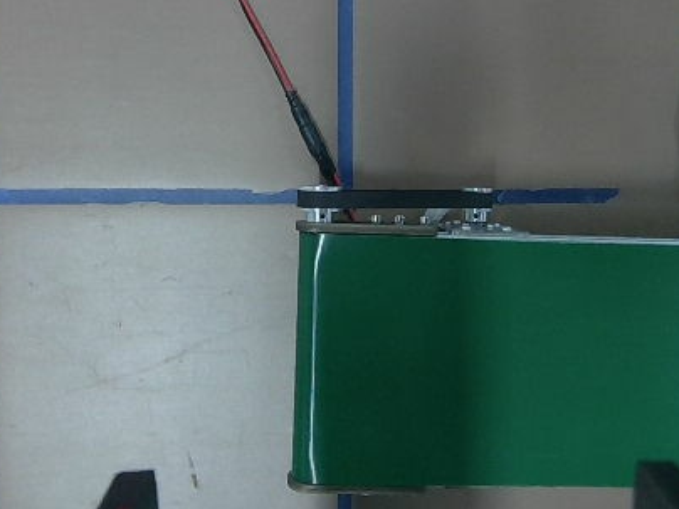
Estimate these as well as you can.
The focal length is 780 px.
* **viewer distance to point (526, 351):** 18.6 in.
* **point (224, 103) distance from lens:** 20.1 in.
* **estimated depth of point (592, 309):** 18.6 in.
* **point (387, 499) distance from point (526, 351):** 6.4 in.
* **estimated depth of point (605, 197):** 21.1 in.
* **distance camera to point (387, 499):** 22.0 in.
